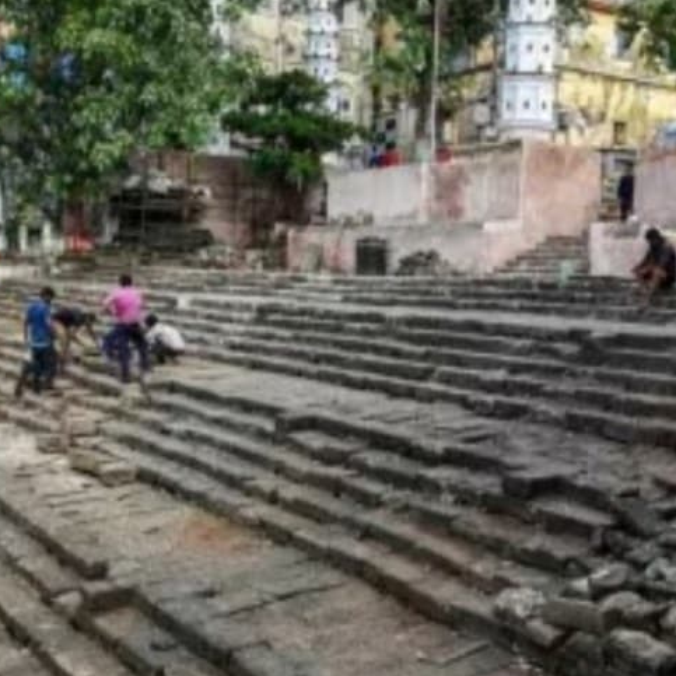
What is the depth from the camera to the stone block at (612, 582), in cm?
544.5
